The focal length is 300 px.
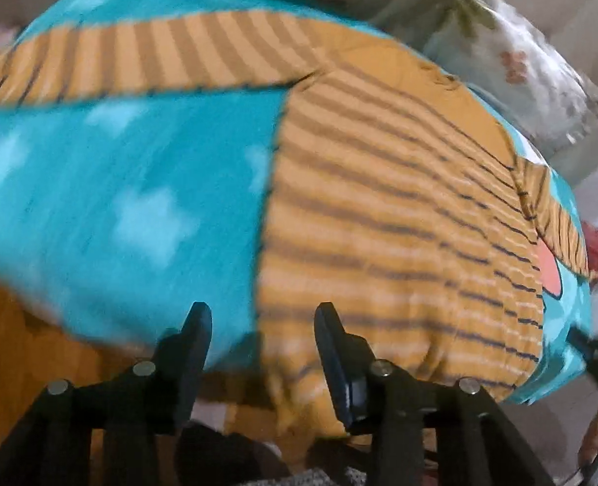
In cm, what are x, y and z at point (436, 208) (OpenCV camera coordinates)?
(14.3, -3.4, 28.8)

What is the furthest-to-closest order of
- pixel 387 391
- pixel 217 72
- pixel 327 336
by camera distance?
pixel 217 72
pixel 327 336
pixel 387 391

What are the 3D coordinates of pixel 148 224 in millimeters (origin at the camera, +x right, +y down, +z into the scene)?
(-104, -13, 192)

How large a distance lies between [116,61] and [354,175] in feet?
0.860

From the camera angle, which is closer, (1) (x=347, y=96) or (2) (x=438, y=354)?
(2) (x=438, y=354)

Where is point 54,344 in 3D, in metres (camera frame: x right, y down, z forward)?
(-0.736, 0.328, 0.661)

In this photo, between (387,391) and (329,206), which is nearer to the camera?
(387,391)

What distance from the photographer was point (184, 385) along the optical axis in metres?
0.071

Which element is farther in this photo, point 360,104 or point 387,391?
point 360,104

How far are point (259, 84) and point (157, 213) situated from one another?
16.5 centimetres

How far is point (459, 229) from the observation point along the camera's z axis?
29.5 centimetres

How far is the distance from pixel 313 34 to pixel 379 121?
5.99 inches

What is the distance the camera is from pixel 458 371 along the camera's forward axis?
8.96 inches

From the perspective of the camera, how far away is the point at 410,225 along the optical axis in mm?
264

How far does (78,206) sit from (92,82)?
13.4cm

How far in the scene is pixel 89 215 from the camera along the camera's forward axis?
0.176 meters

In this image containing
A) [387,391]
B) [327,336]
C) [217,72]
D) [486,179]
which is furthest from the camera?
[486,179]

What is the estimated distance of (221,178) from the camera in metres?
0.225

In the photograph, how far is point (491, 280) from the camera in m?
0.292

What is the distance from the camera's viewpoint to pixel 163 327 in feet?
0.576

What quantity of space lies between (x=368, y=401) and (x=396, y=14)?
610 millimetres

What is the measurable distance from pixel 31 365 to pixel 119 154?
915 mm

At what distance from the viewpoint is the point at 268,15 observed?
311 millimetres
